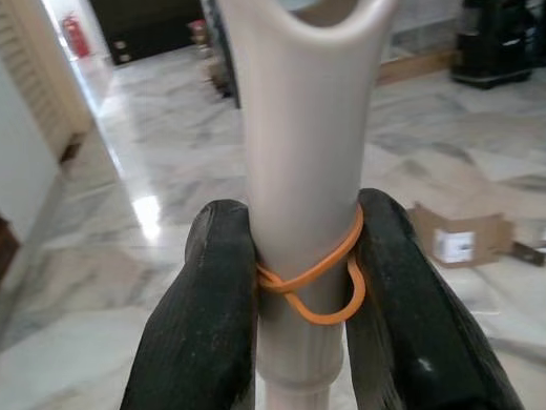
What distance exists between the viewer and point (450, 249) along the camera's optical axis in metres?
1.035

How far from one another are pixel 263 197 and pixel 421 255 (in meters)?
0.028

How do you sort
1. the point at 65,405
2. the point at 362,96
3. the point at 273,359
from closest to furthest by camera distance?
the point at 362,96 < the point at 273,359 < the point at 65,405

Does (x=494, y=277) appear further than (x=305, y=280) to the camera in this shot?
Yes

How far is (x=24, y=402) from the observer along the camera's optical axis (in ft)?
3.270

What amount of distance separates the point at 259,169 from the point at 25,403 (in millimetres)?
1178

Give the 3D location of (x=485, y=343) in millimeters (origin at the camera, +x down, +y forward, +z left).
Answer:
(22, 69, -34)

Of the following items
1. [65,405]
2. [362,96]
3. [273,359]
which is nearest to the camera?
[362,96]

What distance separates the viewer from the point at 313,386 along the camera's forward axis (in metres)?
0.106

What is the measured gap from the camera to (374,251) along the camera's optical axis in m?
0.071

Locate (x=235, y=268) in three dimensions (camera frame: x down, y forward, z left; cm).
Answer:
(1.0, 6.9, 0.6)

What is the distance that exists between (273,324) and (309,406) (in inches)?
1.48

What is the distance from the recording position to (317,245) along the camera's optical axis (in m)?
0.074

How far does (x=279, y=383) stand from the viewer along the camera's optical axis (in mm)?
105

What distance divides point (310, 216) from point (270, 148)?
0.013m

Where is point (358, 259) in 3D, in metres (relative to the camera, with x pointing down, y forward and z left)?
(0.009, 0.075, -0.015)

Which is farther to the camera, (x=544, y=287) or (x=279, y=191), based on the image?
(x=544, y=287)

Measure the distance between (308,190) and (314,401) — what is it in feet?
0.225

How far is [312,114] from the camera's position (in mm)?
62

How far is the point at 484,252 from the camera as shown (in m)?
1.039

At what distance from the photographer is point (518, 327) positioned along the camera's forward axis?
916 mm
